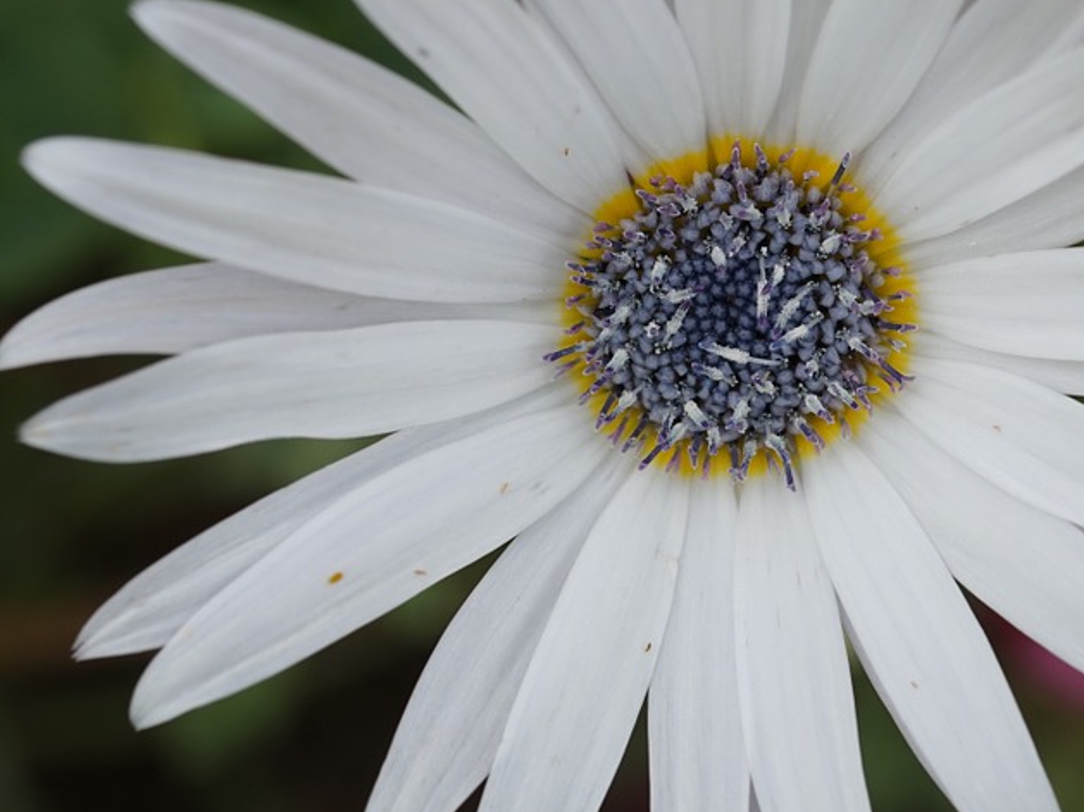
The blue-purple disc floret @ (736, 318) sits 15.8 centimeters from the camera.
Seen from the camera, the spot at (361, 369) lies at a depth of 13.8 centimeters.
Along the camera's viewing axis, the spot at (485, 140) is 14.0 centimeters out.
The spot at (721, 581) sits 14.6 centimeters from the camera.
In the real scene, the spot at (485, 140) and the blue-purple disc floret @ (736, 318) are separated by 2.4 centimeters, point to point.
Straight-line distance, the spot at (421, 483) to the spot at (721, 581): 1.8 centimeters.
